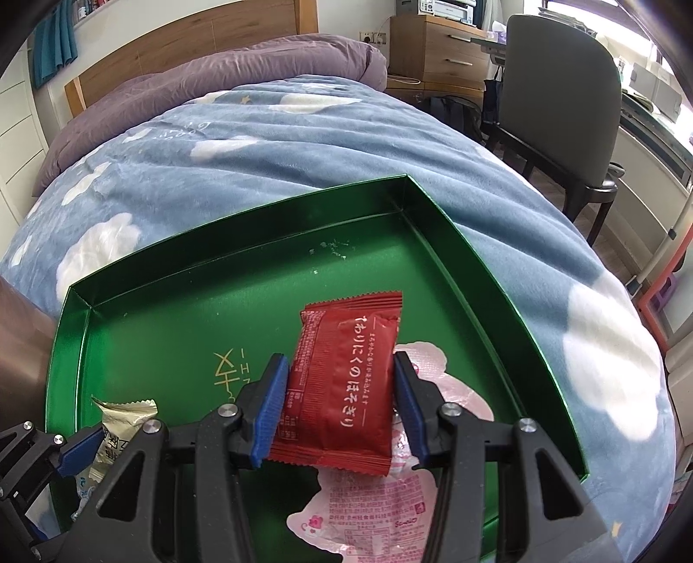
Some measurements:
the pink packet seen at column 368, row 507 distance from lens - 83 millimetres
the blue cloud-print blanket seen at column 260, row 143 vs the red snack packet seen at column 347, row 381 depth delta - 176 millimetres
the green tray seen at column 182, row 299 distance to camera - 163 millimetres
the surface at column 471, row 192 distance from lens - 197 millimetres
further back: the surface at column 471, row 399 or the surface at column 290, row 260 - The surface at column 290, row 260
